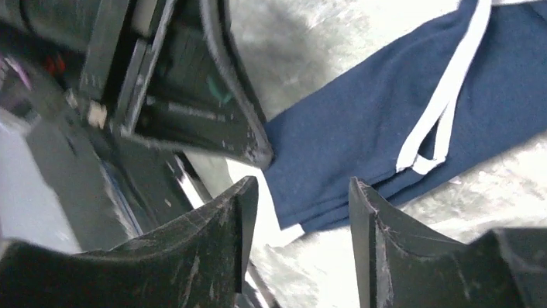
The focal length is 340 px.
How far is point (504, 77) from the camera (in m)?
0.182
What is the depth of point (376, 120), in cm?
19.3
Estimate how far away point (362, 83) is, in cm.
20.0
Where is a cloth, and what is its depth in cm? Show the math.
Location: (507, 63)
Edges: (403, 36), (476, 164)
Apparent size = √((476 − 403)² + (164 − 36)²) = 147 px
Actual size ≈ 8.4 cm
Distance from the camera = focal length × actual size / apparent size = 340 × 8.4 / 147 = 19.4 cm
